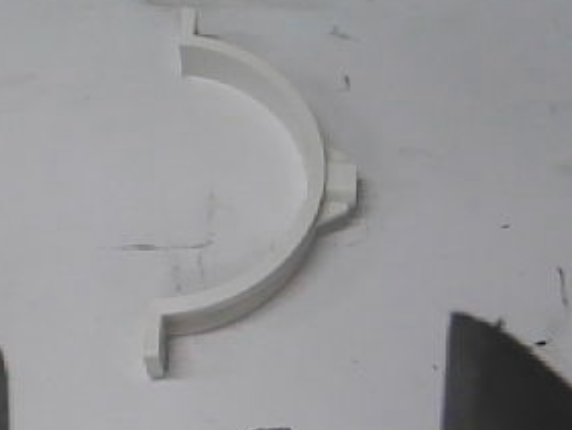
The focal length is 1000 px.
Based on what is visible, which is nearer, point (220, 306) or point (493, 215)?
point (220, 306)

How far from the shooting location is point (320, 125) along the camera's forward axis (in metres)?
0.404

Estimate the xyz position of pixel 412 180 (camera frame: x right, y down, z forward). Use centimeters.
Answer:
(4.9, -1.4, 39.3)

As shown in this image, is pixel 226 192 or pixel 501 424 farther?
pixel 226 192

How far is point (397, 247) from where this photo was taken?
1.244 ft

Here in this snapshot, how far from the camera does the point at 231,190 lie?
38.9 centimetres

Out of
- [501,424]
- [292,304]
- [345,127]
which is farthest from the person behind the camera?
[345,127]

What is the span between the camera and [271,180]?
392 mm

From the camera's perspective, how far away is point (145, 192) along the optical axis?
0.388 m

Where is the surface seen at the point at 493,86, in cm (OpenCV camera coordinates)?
(8.5, -5.3, 41.5)

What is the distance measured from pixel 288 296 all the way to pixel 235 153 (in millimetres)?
64

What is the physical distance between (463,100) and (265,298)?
0.119m

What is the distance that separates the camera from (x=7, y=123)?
0.401m

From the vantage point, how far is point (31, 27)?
0.425 m

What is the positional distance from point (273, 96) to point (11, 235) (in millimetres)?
116

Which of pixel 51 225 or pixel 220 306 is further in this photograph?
pixel 51 225

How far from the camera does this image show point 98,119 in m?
0.404

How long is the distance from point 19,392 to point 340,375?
0.112 metres

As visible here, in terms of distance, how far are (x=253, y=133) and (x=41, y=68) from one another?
0.314 ft

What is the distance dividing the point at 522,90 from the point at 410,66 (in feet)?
0.150

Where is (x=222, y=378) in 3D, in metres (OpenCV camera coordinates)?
(-0.022, 0.056, 0.353)

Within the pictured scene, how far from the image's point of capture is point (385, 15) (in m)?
0.432

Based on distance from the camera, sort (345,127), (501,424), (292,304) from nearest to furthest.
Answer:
(501,424)
(292,304)
(345,127)
